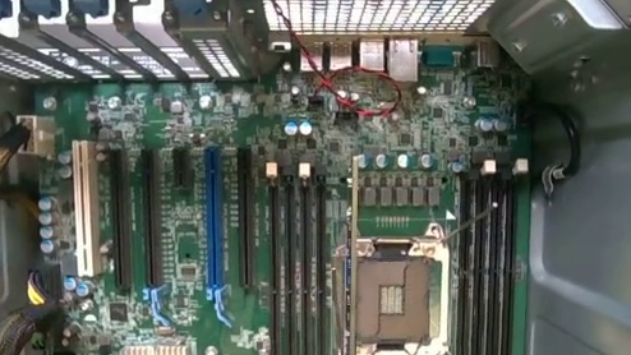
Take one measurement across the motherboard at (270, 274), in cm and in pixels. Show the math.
Actual size ≈ 30.4 cm
Edge pixels: (65, 295), (526, 248)
Apparent size = √((526 − 65)² + (295 − 248)²) = 463 px
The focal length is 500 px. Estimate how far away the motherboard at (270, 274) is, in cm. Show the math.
Depth = focal length × actual size ÷ apparent size = 500 × 30.4 ÷ 463 = 32.8 cm
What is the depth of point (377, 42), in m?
0.293
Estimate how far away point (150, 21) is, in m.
0.215
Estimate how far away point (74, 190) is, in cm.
31.4
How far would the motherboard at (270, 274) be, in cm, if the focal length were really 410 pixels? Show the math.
Depth = focal length × actual size ÷ apparent size = 410 × 30.4 ÷ 463 = 26.9 cm
